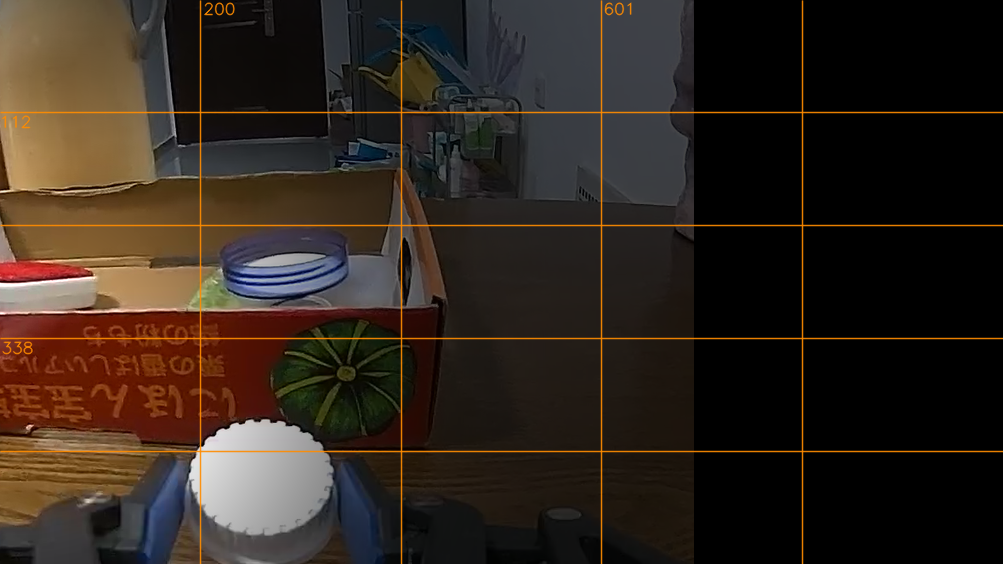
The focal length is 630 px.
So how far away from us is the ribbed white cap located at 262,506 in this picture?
around 0.129 m
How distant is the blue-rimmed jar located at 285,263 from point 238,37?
around 4.603 m
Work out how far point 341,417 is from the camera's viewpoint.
around 0.264 m
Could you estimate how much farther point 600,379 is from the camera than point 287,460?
around 0.184 m
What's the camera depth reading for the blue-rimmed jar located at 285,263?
around 0.319 m
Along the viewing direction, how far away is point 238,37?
around 4.472 m
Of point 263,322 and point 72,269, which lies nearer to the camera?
point 263,322
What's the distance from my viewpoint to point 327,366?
around 0.253 m
